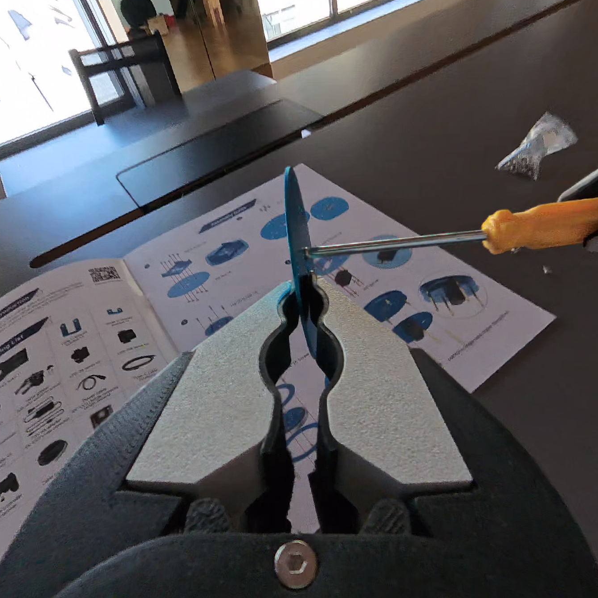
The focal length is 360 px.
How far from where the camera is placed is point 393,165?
37.5cm

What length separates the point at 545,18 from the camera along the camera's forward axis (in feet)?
1.887

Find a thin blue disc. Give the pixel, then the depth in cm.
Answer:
[296,229], 12.5 cm

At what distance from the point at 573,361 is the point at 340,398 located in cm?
20.4

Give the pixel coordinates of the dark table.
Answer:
[573, 442]

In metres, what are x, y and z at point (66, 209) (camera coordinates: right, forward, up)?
(-0.263, 0.420, 0.099)

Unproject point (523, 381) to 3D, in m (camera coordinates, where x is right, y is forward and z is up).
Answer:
(0.134, 0.207, -0.050)

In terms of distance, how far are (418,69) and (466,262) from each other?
38.4cm

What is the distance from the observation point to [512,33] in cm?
57.1

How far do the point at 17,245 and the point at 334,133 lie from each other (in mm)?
370

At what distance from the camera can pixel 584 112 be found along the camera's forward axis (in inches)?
15.09

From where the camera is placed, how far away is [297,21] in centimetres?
355.9

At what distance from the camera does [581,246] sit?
0.266m

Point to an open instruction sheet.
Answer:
(32,372)

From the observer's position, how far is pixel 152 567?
1.92 inches

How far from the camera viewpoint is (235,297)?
0.939 feet
